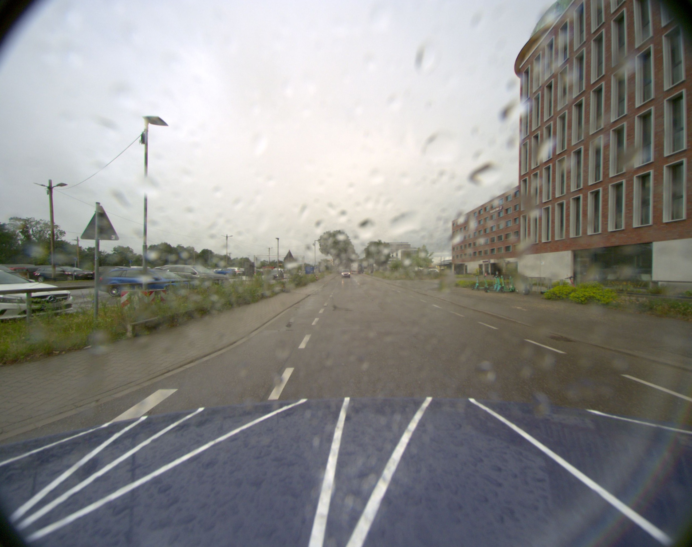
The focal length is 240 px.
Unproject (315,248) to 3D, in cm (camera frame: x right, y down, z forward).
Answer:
(-500, -440, 3885)

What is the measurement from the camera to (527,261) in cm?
2278

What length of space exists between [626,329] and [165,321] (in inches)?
527

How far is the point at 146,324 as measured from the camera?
6.20 metres

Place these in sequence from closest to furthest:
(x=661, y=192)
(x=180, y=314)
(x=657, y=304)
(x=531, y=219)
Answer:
1. (x=180, y=314)
2. (x=657, y=304)
3. (x=661, y=192)
4. (x=531, y=219)

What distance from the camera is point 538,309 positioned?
11.1 metres

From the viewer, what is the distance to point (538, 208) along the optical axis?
2124 centimetres

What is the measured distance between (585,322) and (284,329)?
10327 mm

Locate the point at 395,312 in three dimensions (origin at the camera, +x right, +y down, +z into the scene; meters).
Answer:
(2.03, 1.52, 10.19)

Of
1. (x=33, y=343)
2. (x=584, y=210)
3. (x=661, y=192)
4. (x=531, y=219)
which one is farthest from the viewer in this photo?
(x=531, y=219)

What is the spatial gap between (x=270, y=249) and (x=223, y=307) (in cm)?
7407

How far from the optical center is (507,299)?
14.9 meters

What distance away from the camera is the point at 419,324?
309 inches

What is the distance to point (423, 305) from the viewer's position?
1325cm

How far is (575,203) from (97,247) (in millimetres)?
25964

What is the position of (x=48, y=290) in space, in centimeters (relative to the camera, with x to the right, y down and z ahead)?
(-898, 43, 730)

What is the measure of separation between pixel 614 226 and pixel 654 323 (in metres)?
10.5

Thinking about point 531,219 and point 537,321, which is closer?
point 537,321

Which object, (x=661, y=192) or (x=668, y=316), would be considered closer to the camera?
(x=668, y=316)

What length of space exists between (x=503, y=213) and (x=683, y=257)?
2178 inches

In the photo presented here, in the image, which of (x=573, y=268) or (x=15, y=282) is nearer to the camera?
(x=15, y=282)

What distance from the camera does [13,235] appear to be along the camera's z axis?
75173mm

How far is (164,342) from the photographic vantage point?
225 inches
